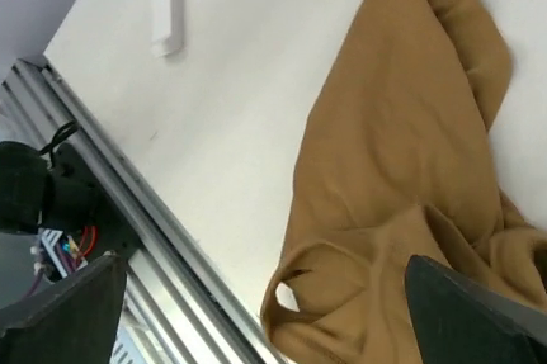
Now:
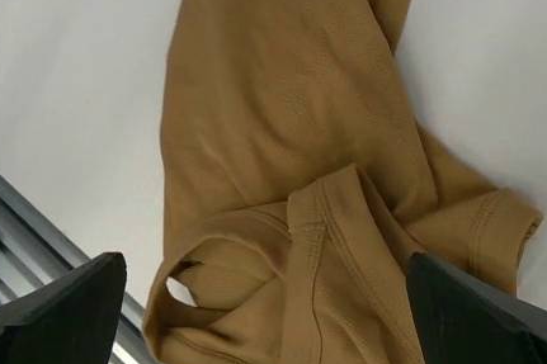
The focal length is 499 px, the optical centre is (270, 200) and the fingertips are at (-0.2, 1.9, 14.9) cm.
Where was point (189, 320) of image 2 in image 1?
[297, 317]
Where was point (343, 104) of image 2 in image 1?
[443, 163]
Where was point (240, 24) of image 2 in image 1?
[371, 99]
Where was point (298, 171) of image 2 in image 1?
[400, 206]
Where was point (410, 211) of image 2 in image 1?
[485, 243]
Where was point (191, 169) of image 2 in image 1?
[314, 199]
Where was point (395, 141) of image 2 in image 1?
[479, 193]
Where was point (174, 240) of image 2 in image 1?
[289, 252]
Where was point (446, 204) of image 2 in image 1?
[503, 237]
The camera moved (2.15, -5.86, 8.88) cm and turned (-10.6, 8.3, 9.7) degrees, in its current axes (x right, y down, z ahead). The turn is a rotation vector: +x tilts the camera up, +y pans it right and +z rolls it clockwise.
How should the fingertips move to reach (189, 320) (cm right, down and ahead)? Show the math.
Same point in image 1: (297, 317)
Lens distortion: small
Without the rotation = (297, 317) rotated by (10.6, -8.3, -9.7) degrees = (236, 223)
Parallax in y = 223 - 320 = -97 px
Pixels from centre = 223 - 200 = 23 px
Depth = (focal length * move down - pixels from centre * move ahead) / parallax = (499 * (-5.86) - 23 * 8.88) / (-97) = (-2924.14 - 204.24) / (-97) = -3128.38 / (-97) = 32.3 cm
Right of the camera = (x - centre x) * depth / focal length = (189 - 270) * 32.3 / 499 = -5.2 cm
Down from the camera = (y - centre y) * depth / focal length = (320 - 200) * 32.3 / 499 = 7.8 cm
From the fingertips = (right, down, depth) - fingertips = (-5.2, 7.8, 32.3) - (-0.2, 1.9, 14.9) = (-5.0, 5.9, 17.4) cm
If I closed now, would that point be between the fingertips? no
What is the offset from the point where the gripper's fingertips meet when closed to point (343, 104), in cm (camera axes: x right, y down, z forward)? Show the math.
Same point in image 1: (443, 163)
Lens distortion: small
Without the rotation = (443, 163) rotated by (10.6, -8.3, -9.7) degrees = (354, 48)
Parallax in y = 48 - 104 = -56 px
Pixels from centre = 48 - 200 = -152 px
Depth = (focal length * move down - pixels from centre * move ahead) / parallax = (499 * (-5.86) - (-152) * 8.88) / (-56) = (-2924.14 - (-1349.76)) / (-56) = -1574.38 / (-56) = 28.1 cm
Right of the camera = (x - centre x) * depth / focal length = (343 - 270) * 28.1 / 499 = 4.1 cm
Down from the camera = (y - centre y) * depth / focal length = (104 - 200) * 28.1 / 499 = -5.4 cm
From the fingertips = (right, down, depth) - fingertips = (4.1, -5.4, 28.1) - (-0.2, 1.9, 14.9) = (4.3, -7.3, 13.2) cm
If I closed now, would that point be between the fingertips? no
